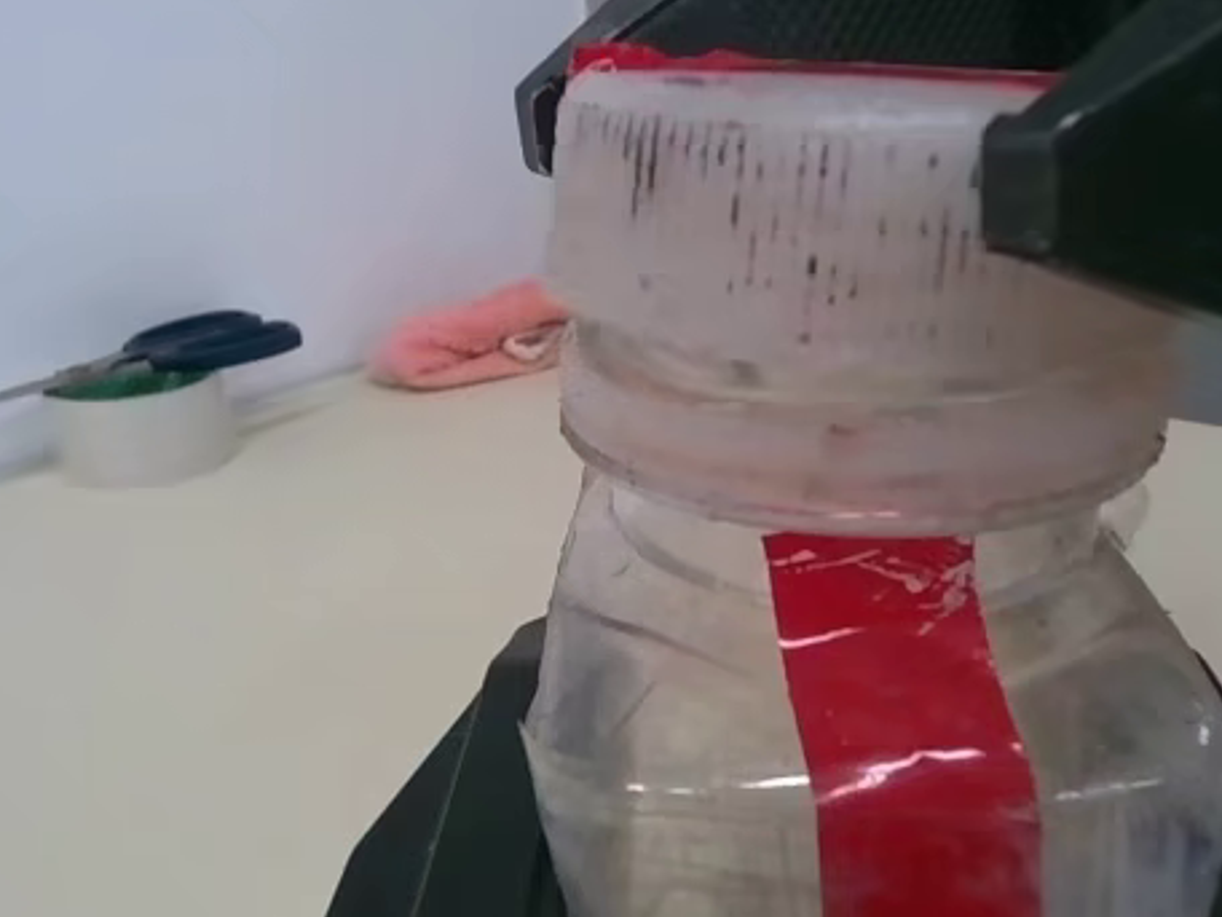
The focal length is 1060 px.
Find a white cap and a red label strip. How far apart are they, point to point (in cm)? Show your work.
White cap: at (810, 349), depth ≈ 5.7 cm
Red label strip: at (917, 760), depth ≈ 5.6 cm
Gap in the image plane ≈ 2.3 cm
Depth gap = 5.7 - 5.6 = 0.1 cm
Distance = √(gap in the image plane² + depth gap²) = √(2.3² + 0.1²) = 2.3 cm
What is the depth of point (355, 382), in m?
0.684
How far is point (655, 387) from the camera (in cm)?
6.2
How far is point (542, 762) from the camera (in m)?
0.066
